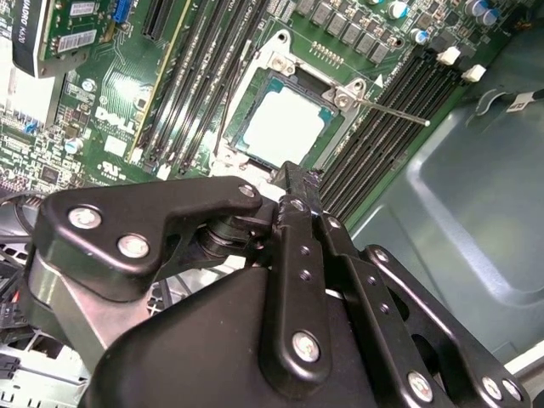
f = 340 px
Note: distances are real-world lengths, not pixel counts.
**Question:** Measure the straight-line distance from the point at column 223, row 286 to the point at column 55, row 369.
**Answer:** 9.3 in

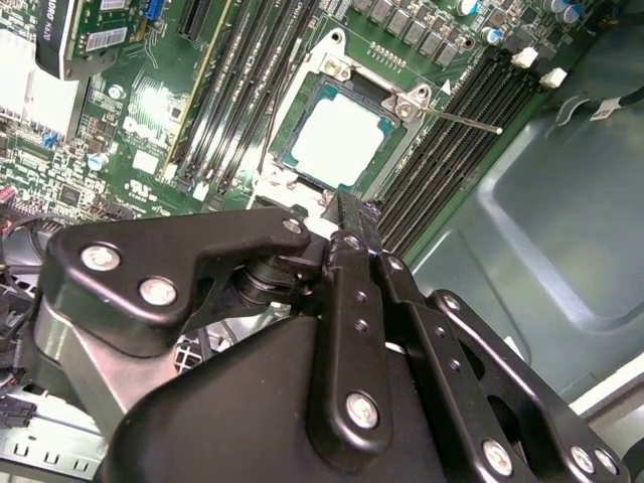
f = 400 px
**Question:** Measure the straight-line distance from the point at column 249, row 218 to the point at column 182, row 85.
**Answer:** 5.9 in

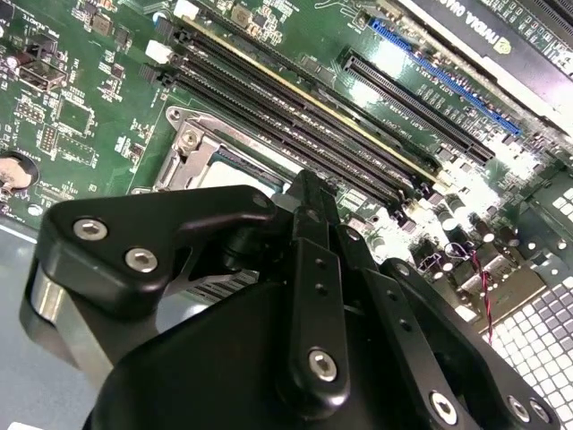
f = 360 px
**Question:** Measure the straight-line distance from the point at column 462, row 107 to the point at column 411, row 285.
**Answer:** 4.2 in

